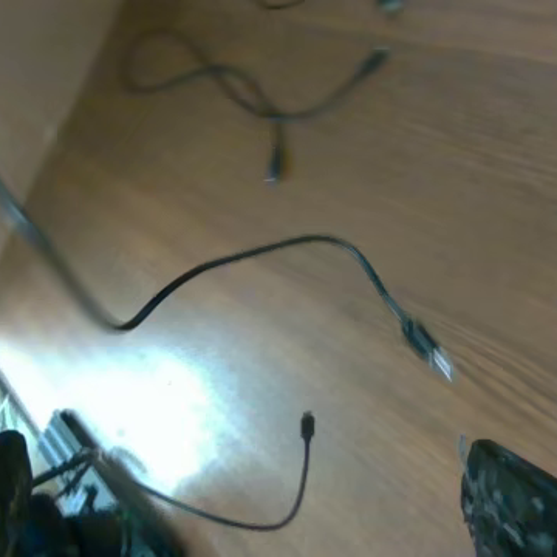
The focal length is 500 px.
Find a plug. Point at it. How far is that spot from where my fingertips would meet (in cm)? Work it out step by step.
Where the fingertips would meet: pixel (249, 462), depth ≈ 9.5 cm
Plug: pixel (418, 338), depth ≈ 43.9 cm
Ahead = object depth - fingertip depth = 43.9 - 9.5 = 34.4 cm
Right of the fingertips ≈ 14.7 cm
Down from the fingertips ≈ 1.8 cm
Distance = √(ahead² + right² + down²) = √(34.4² + 14.7² + 1.8²) = 37.5 cm
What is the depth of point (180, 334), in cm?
60.6
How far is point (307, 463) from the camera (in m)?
0.47
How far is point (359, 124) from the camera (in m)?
0.53
